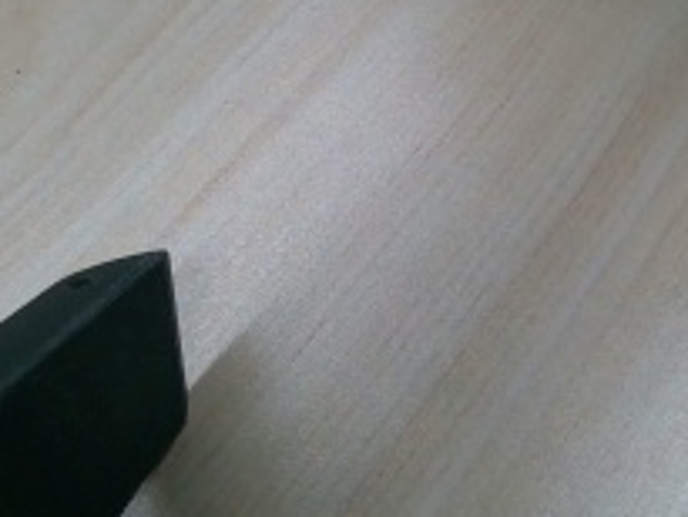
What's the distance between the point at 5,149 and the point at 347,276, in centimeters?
6 centimeters

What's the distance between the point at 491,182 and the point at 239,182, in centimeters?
4 centimeters

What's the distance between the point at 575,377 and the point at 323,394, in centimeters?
3 centimeters

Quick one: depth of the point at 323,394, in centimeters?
10 centimeters

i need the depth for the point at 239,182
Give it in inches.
5 inches

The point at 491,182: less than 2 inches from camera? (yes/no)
No

